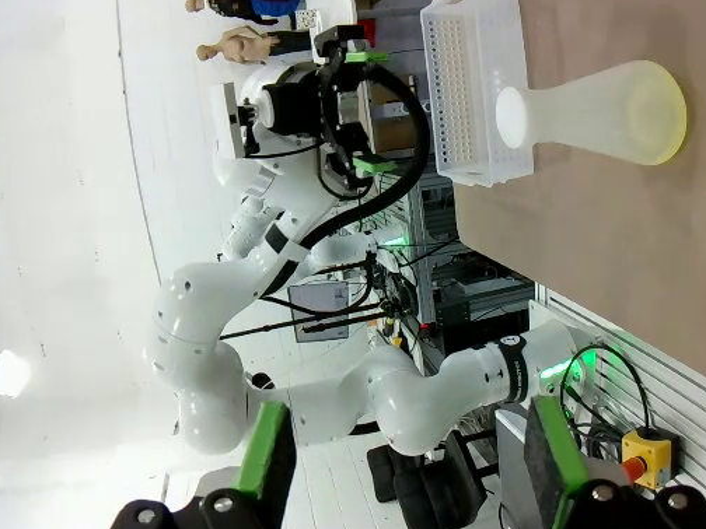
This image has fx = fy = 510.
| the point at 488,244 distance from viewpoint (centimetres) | 89 |
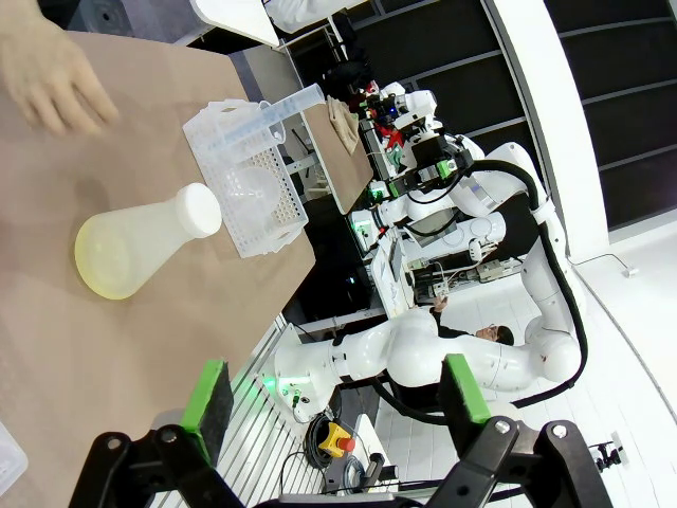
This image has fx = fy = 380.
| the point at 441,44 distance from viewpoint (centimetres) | 406 |
